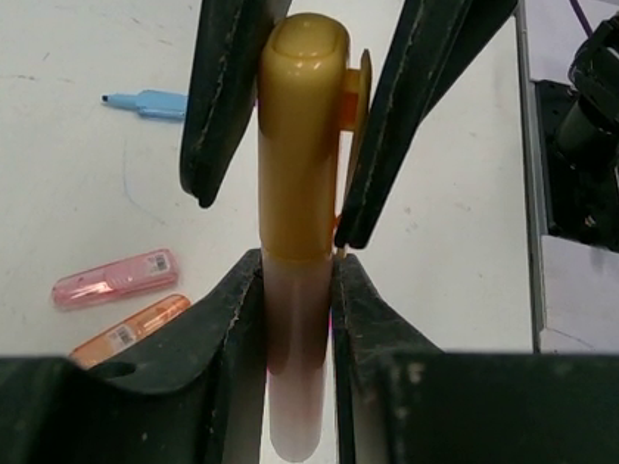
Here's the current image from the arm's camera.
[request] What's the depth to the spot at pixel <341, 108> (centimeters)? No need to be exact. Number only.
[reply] 9
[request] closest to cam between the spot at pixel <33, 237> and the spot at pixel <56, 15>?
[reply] spot at pixel <33, 237>
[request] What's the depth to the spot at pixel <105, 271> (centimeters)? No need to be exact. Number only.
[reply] 42
